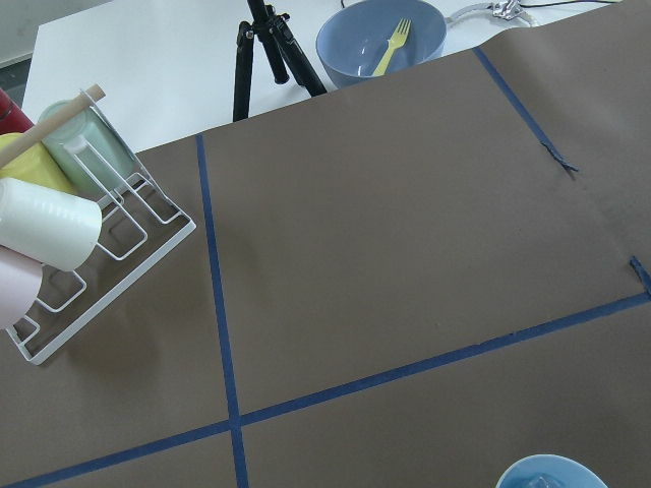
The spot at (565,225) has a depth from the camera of 480 millimeters.
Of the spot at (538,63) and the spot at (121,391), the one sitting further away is the spot at (538,63).
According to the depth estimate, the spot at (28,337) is 515 millimeters from the camera.
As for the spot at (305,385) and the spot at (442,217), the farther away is the spot at (442,217).
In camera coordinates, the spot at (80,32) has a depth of 1060 millimeters.
